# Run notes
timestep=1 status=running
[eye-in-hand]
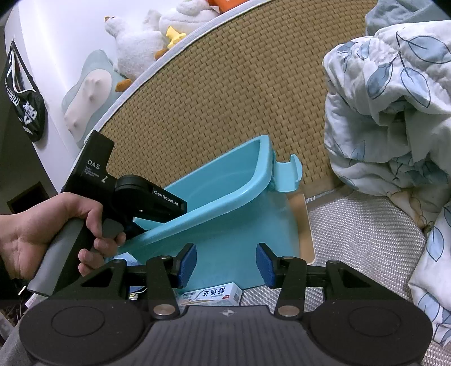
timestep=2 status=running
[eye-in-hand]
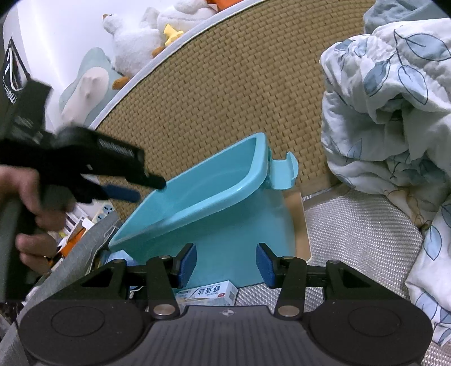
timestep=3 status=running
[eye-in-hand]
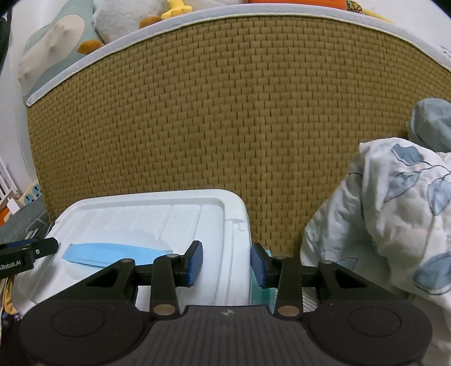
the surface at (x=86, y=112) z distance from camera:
0.30 meters.
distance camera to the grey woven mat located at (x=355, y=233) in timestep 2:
0.25 meters.
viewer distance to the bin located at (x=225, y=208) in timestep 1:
0.19 meters.
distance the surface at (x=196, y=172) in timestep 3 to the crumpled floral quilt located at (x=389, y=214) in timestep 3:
0.28 meters.
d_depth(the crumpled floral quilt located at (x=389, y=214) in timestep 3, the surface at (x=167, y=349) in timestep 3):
0.09 meters.
